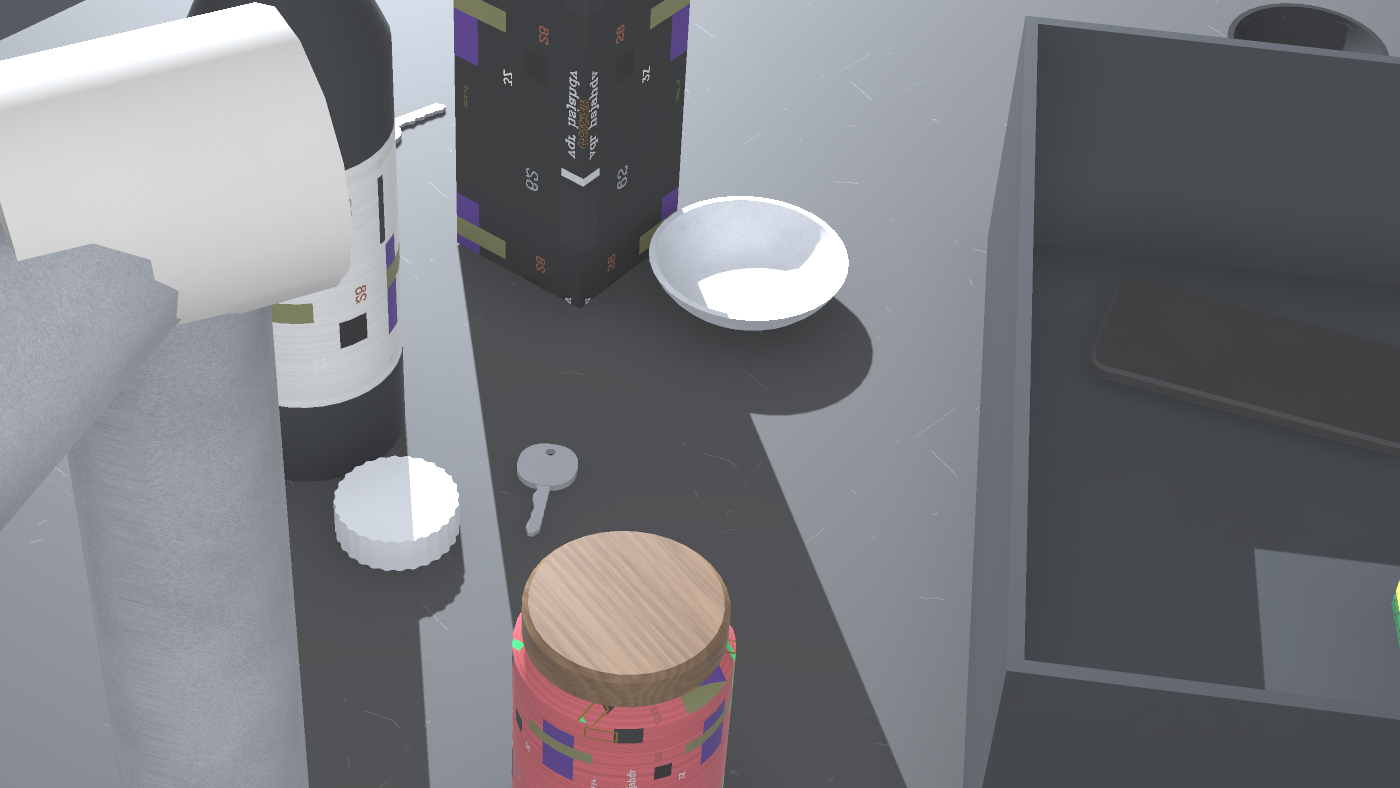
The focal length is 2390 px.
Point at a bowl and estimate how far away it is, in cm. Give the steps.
Position in the image: (748, 262)
Edge pixels: (650, 263), (848, 263)
Span in the image = 848 − 650 = 198 px
True span ≈ 8.7 cm
Distance = focal length × true span / span in the image = 2390 × 8.7 / 198 = 105.0 cm
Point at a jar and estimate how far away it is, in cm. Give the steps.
Position in the image: (622, 667)
Edge pixels: (512, 659), (735, 659)
Span in the image = 735 − 512 = 223 px
True span ≈ 7.2 cm
Distance = focal length × true span / span in the image = 2390 × 7.2 / 223 = 77.2 cm
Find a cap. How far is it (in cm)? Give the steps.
Position in the image: (396, 513)
Edge pixels: (334, 517), (458, 509)
Span in the image = √((458 − 334)² + (517 − 509)²) = 124 px
True span ≈ 4.8 cm
Distance = focal length × true span / span in the image = 2390 × 4.8 / 124 = 92.5 cm
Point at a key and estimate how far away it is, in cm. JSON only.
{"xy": [545, 476], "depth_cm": 96.5}
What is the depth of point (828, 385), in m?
1.021
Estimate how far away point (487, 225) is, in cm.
105.9
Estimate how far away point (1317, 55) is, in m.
1.016
